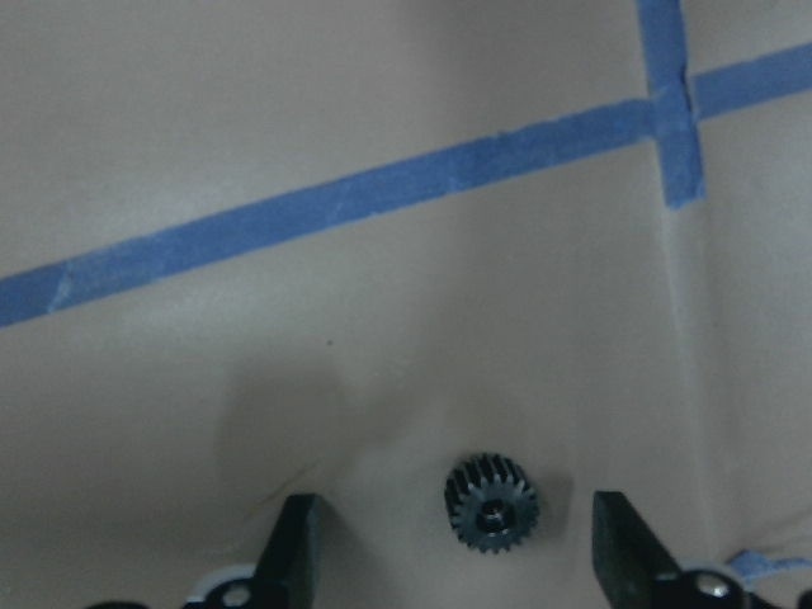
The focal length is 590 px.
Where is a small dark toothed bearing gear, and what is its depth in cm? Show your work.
Location: (491, 501)
Edges: (466, 460), (512, 543)
Span in pixels = sqrt((512 - 466)^2 + (543 - 460)^2) = 95 px
Real span ≈ 2.3 cm
Distance = focal length * real span / span in pixels = 590 * 2.3 / 95 = 14.3 cm
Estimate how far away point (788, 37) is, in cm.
13.1
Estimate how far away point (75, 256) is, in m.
0.126
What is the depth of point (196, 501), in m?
0.144
